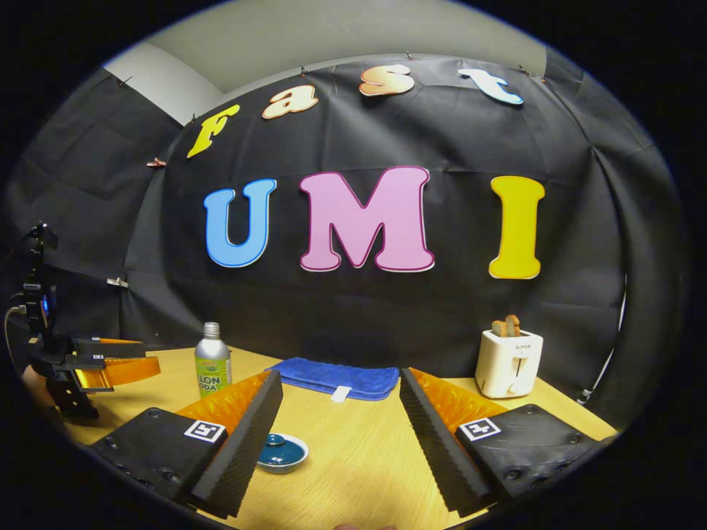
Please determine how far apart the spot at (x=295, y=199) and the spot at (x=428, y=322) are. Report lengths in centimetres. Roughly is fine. 59
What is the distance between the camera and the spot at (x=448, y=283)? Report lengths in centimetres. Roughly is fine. 59
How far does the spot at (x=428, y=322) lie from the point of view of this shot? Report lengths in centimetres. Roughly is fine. 61
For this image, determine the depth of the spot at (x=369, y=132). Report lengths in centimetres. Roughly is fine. 66
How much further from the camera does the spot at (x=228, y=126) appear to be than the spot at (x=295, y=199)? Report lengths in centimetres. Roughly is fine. 15
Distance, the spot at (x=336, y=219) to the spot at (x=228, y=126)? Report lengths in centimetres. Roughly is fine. 89
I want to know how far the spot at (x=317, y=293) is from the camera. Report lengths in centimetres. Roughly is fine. 70
